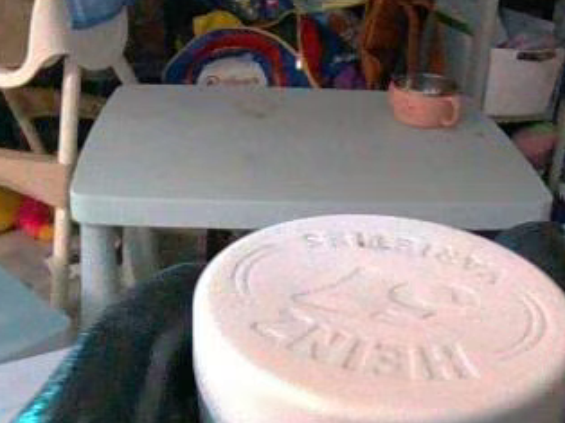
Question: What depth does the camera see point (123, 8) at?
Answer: 1.378 meters

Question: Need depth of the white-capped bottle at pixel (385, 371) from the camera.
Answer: 0.062 meters

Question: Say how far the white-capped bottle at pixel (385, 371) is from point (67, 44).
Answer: 1.310 meters

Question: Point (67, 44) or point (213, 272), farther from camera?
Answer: point (67, 44)

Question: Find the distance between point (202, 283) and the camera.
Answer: 0.074 meters

